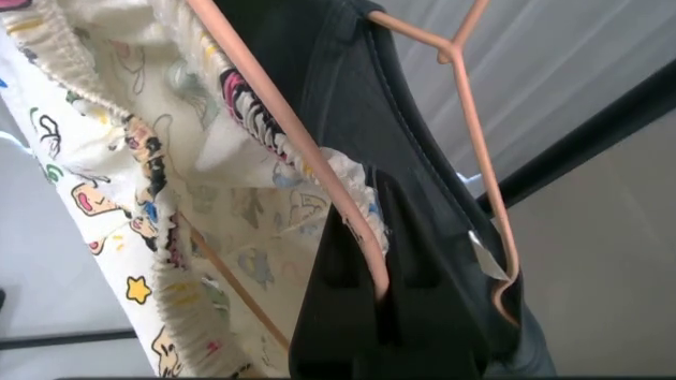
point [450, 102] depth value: 104 cm
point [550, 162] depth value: 133 cm
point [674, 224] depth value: 94 cm
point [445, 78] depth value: 96 cm
